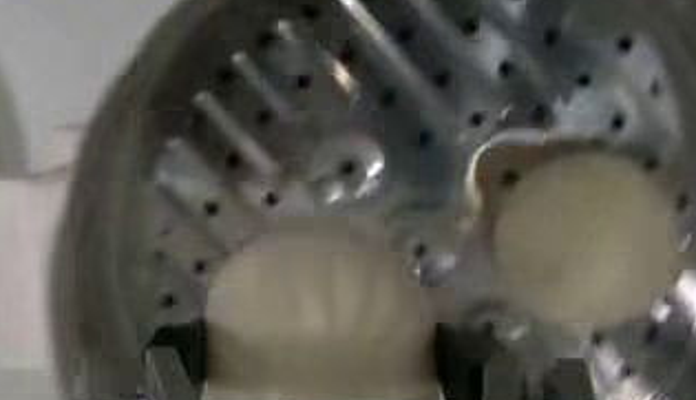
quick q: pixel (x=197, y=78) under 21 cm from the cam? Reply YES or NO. NO
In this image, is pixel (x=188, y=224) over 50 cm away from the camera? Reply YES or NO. NO
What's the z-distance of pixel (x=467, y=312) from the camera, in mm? About 346 mm
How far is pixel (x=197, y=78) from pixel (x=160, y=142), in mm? About 34 mm
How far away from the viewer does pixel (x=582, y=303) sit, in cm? About 30.6 cm
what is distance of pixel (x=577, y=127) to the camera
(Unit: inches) About 12.8 in
